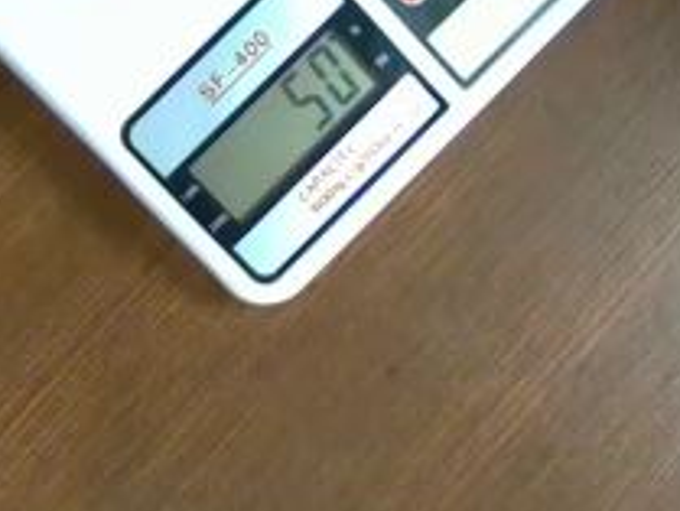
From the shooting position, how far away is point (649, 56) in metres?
0.311

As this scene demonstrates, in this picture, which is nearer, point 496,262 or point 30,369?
point 30,369

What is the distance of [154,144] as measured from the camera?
0.866ft

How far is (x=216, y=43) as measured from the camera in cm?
26.6

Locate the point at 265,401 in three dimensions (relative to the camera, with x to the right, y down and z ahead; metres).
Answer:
(-0.021, 0.040, 0.291)

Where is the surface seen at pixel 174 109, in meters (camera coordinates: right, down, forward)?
(-0.043, -0.037, 0.265)

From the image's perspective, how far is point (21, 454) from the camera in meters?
0.279

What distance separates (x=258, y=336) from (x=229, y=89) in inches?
2.70

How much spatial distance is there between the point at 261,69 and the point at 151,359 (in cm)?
8.3

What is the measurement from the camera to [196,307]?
28.7 centimetres

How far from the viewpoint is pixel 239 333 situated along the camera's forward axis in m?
0.289

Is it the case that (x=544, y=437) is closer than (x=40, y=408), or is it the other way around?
(x=40, y=408)

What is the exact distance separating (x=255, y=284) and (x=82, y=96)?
0.065m

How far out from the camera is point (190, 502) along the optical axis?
287 millimetres

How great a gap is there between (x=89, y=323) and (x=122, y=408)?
2.5cm

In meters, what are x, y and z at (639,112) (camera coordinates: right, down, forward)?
(0.082, -0.040, 0.310)

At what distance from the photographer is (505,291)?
30.3cm

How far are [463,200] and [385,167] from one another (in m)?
0.031

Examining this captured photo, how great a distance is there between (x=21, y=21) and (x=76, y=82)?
0.021 m

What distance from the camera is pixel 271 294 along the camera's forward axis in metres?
0.275
